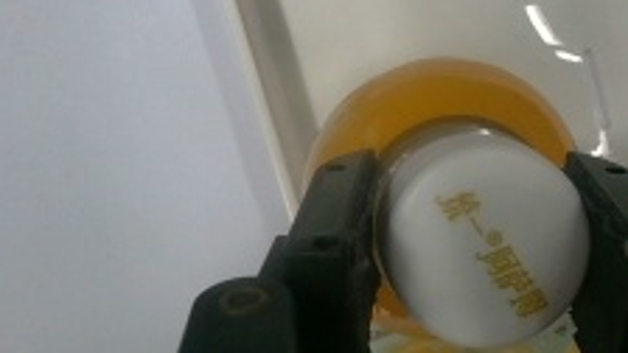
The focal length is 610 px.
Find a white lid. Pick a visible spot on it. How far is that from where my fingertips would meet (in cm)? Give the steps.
Where the fingertips would meet: at (455, 223), depth ≈ 11.2 cm
White lid: at (486, 242), depth ≈ 8.8 cm
Ahead = object depth - fingertip depth = 8.8 - 11.2 = -2.4 cm
Right of the fingertips ≈ 0.3 cm
Down from the fingertips ≈ 0.1 cm
Straight-line distance = √(ahead² + right² + down²) = √((-2.4)² + 0.3² + 0.1²) = 2.4 cm
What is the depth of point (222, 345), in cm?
6.4
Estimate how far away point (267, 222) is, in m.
0.26
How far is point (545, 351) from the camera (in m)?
0.20
